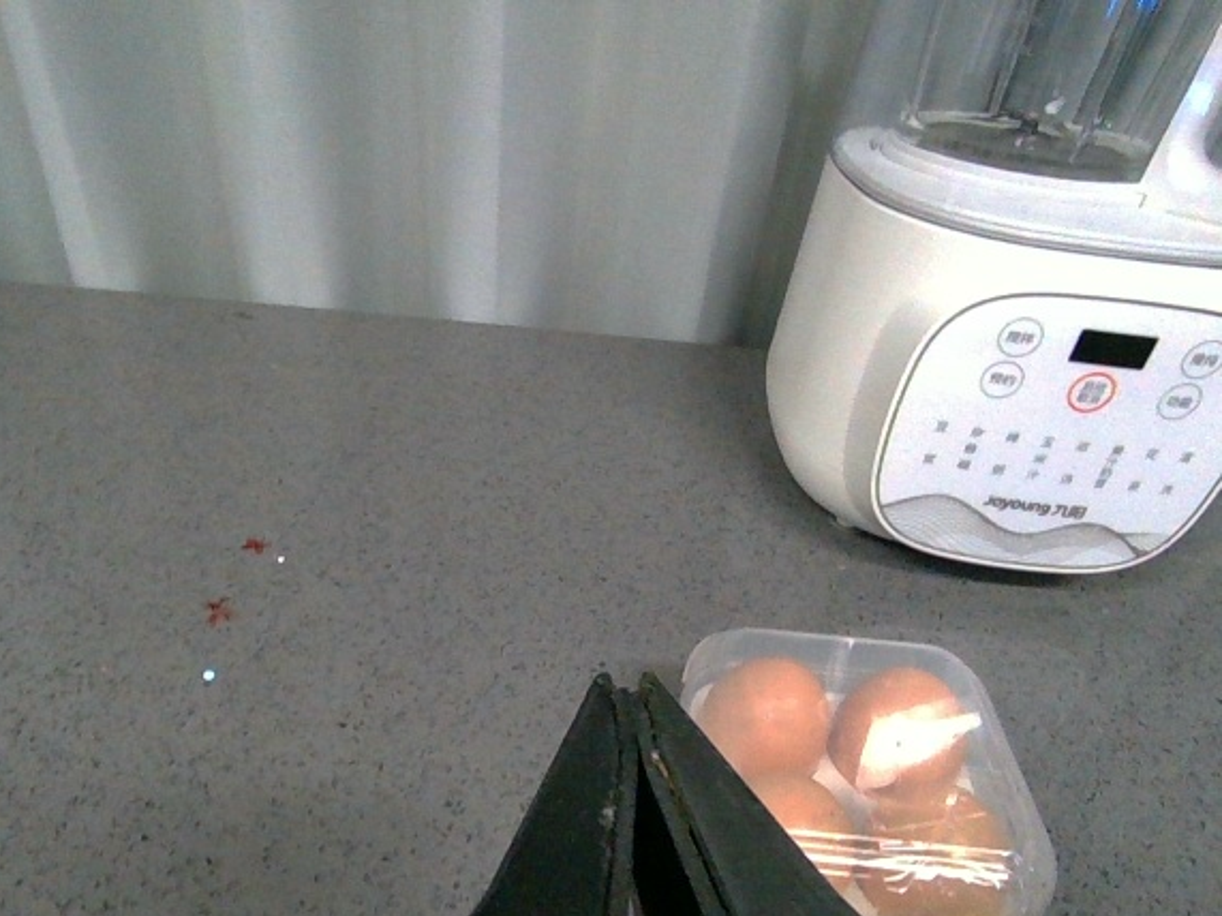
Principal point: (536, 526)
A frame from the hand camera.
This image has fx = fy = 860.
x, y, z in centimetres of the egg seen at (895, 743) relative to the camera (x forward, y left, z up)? (26.1, -11.0, -6.7)
